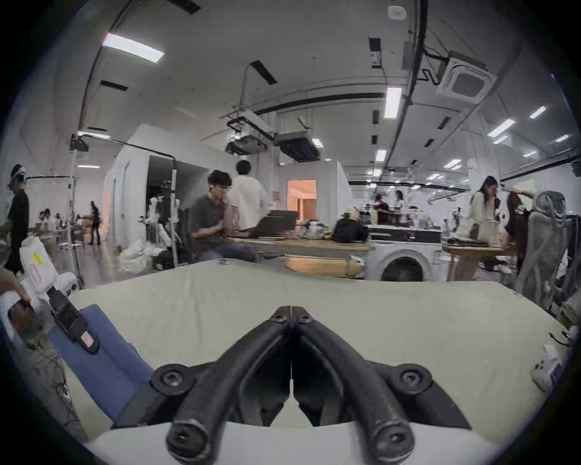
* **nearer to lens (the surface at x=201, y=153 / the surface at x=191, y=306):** the surface at x=191, y=306
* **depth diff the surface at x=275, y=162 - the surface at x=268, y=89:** 2.28 metres
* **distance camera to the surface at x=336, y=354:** 0.06 metres
